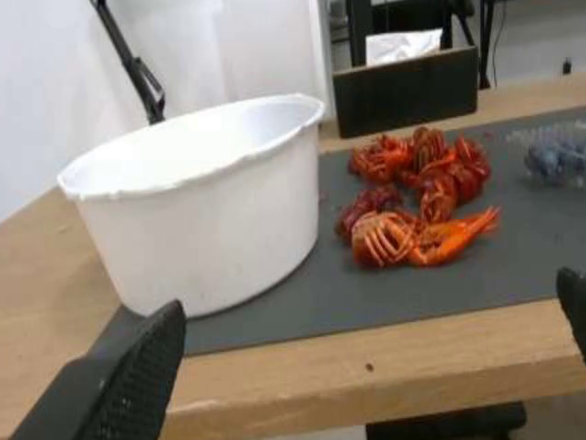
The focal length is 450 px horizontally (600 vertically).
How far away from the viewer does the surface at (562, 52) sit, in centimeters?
It's roughly 273.1 cm from the lens.
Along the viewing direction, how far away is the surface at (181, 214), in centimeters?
The surface at (181, 214) sits about 32.8 cm away.
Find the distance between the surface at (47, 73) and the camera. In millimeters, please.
It's 876 mm away.
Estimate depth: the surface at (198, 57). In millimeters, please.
Depth: 853 mm.
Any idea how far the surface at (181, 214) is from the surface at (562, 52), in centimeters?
Close to 309.3 cm.
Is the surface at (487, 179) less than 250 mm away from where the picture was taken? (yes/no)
no
